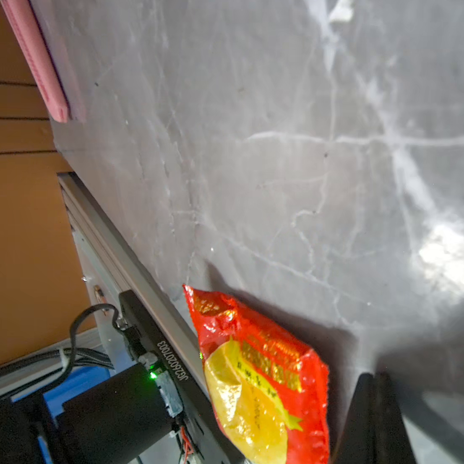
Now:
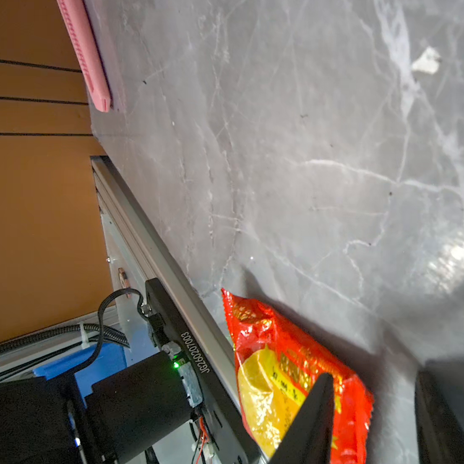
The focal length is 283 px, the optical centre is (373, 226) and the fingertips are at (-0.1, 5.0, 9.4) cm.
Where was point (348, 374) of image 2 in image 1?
[304, 350]
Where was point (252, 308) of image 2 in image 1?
[214, 300]
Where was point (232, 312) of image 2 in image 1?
[194, 306]
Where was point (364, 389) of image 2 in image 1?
[321, 363]
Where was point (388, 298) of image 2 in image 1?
[337, 265]
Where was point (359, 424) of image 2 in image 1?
[321, 401]
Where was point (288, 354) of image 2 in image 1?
[248, 341]
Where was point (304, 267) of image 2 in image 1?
[260, 249]
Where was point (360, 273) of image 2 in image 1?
[309, 245]
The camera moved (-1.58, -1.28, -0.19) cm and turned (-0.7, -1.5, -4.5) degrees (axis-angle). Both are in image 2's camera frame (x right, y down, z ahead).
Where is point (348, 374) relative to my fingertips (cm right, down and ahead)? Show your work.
In image 1: (304, 350)
Lens distortion: small
Corrected for the turn = (304, 350) rotated by (0.7, 1.5, 4.5) degrees = (303, 340)
Disparity in x = 303 - 348 = -45 px
Pixels from centre = 303 - 373 = -70 px
Depth = (focal length · move right - pixels from centre · move ahead) / disparity = (283 · (-1.58) - (-70) · (-0.19)) / (-45) = (-447.14 - 13.3) / (-45) = -460.44 / (-45) = 10.2 cm
Right of the camera ≈ -0.9 cm
Down from the camera ≈ 5.0 cm
From the fingertips = (right, down, depth) - fingertips = (-0.9, 5.0, 10.2) - (-0.1, 5.0, 9.4) = (-0.8, 0.0, 0.8) cm
Is that point where the fingertips would close? maybe
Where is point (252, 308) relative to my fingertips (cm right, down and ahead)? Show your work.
In image 1: (214, 300)
Lens distortion: small
Corrected for the turn = (214, 300) rotated by (0.7, 1.5, 4.5) degrees = (219, 283)
Disparity in x = 219 - 252 = -33 px
Pixels from centre = 219 - 373 = -154 px
Depth = (focal length · move right - pixels from centre · move ahead) / disparity = (283 · (-1.58) - (-154) · (-0.19)) / (-33) = (-447.14 - 29.26) / (-33) = -476.4 / (-33) = 14.4 cm
Right of the camera ≈ -6.2 cm
Down from the camera ≈ 3.9 cm
From the fingertips = (right, down, depth) - fingertips = (-6.2, 3.9, 14.4) - (-0.1, 5.0, 9.4) = (-6.1, -1.1, 5.0) cm
Is that point where the fingertips would close? no
